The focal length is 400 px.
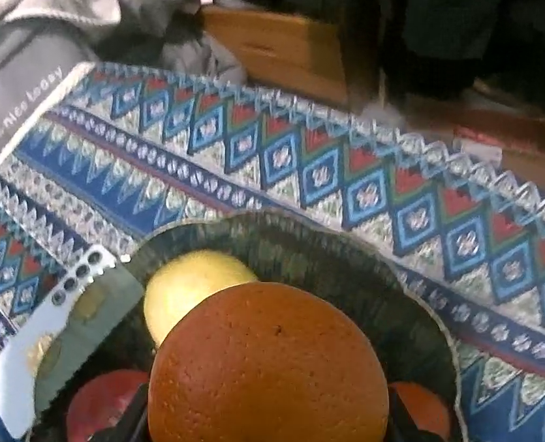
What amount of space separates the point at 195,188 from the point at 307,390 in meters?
0.253

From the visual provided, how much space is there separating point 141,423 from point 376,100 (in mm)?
822

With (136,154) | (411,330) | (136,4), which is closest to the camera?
(411,330)

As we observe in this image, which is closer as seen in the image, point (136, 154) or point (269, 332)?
point (269, 332)

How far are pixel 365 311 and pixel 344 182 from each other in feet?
0.299

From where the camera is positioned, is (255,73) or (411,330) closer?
(411,330)

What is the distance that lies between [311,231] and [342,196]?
0.168 ft

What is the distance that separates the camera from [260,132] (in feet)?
1.017

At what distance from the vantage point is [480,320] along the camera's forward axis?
210 millimetres

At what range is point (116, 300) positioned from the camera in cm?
26.3

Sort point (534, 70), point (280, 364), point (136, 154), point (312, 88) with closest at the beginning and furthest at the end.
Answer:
point (280, 364), point (136, 154), point (534, 70), point (312, 88)

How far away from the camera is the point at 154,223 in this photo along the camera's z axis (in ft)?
1.026

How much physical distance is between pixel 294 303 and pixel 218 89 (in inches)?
11.26

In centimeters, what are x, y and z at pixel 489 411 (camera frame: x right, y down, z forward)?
(11.9, 9.7, 17.6)

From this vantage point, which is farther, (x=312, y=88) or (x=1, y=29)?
(x=312, y=88)

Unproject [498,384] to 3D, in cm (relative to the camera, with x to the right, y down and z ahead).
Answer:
(12.7, 8.5, 18.4)

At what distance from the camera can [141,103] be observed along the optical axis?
361 millimetres

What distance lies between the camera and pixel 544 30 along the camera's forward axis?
37.0 cm

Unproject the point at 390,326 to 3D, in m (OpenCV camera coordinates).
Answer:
(0.069, 0.060, 0.222)

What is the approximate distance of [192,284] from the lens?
20.7 cm

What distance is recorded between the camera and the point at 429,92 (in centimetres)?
65.0

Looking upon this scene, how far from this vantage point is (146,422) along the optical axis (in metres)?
0.089

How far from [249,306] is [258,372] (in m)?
0.018
